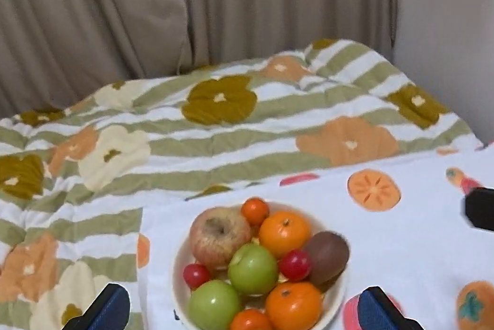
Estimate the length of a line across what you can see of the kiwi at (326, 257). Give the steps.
Actual span ≈ 4.9 cm
Edges: (313, 235), (337, 276)
Span in the image = √((337 − 313)² + (276 − 235)²) = 48 px
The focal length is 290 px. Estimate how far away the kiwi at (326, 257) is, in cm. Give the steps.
Distance = focal length × actual span / span in the image = 290 × 4.9 / 48 = 29.6 cm
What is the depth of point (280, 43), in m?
1.230
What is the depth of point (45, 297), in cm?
54.3
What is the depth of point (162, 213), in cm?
43.9
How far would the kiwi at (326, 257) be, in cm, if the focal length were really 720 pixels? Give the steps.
Distance = focal length × actual span / span in the image = 720 × 4.9 / 48 = 73.5 cm
